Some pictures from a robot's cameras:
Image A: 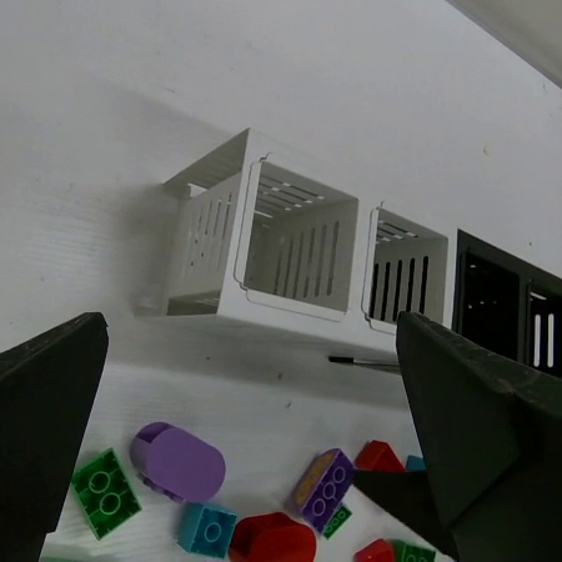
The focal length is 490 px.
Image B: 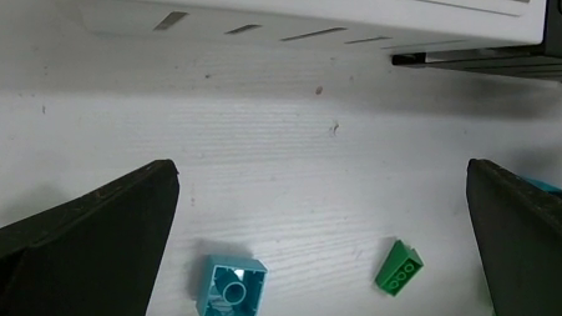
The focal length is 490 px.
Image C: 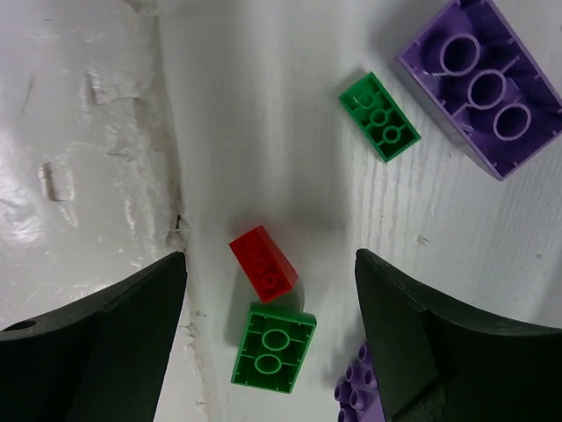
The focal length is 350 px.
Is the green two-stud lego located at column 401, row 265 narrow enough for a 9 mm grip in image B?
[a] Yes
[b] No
[b]
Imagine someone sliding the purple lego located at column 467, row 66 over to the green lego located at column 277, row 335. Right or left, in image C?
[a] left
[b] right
[a]
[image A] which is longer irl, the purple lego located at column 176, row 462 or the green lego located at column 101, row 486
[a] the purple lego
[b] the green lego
[a]
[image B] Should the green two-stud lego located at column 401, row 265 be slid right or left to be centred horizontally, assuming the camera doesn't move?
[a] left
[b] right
[a]
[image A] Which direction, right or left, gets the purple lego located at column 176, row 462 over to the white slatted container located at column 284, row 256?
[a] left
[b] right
[b]
